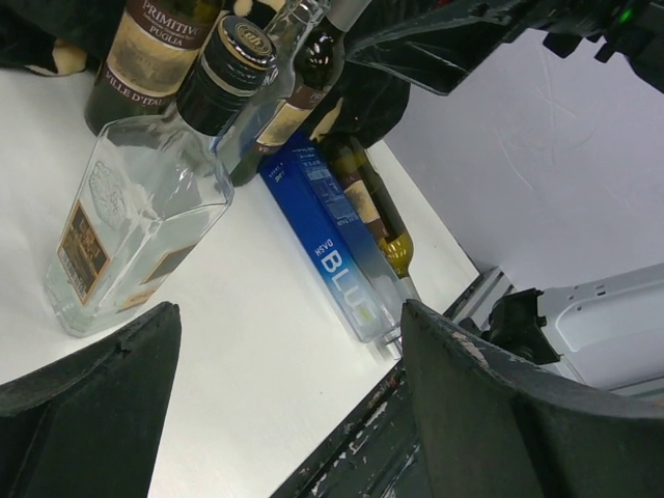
Operator: Looking at this wrist camera image, in which direction, left or right, would the wine bottle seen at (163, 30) have to be shifted to sit in line with the gripper?
[A] left
[B] right
Robot: B
Operator: if the gripper shifts left, is it moving away from the tan label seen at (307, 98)?
[A] Yes
[B] No
Robot: A
